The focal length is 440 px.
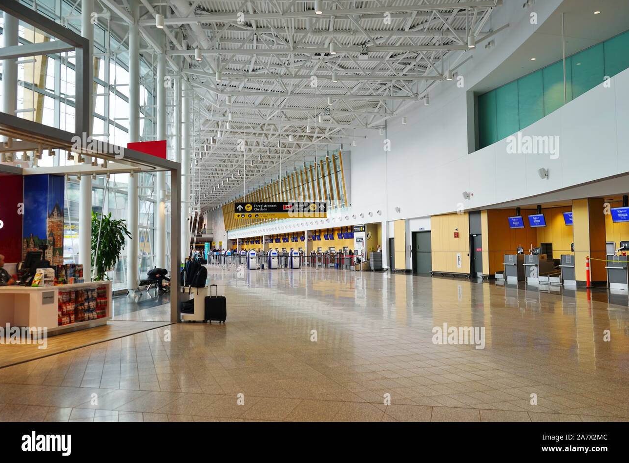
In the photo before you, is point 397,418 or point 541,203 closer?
point 397,418

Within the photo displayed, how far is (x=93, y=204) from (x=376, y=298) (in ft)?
30.2

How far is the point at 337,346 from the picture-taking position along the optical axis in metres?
6.08

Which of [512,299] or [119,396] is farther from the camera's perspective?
[512,299]

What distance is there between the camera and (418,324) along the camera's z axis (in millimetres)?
7814

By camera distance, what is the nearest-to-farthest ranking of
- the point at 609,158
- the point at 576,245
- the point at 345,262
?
1. the point at 609,158
2. the point at 576,245
3. the point at 345,262

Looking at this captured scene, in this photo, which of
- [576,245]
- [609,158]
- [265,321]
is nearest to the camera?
[265,321]

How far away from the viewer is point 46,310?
22.6 feet

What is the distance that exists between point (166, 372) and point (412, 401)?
2.60m

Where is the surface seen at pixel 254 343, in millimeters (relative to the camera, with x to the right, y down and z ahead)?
(-853, 1586, 6264)

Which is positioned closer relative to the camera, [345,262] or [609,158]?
[609,158]

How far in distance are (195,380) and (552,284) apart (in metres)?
14.5

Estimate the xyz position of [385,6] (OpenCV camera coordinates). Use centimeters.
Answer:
(193, -617, 1214)

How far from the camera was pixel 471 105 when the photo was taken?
1808cm

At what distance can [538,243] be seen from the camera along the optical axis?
19.4 m

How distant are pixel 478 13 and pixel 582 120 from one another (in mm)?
7033

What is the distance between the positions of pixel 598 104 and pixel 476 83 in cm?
722

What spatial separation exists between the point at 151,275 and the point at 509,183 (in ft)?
40.2

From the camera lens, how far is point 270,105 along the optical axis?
24.0 meters

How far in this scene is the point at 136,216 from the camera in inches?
505

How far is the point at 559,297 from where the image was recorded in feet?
38.0

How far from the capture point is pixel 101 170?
8.29 metres

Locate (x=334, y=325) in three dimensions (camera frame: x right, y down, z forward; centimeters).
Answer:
(35, 165, 781)
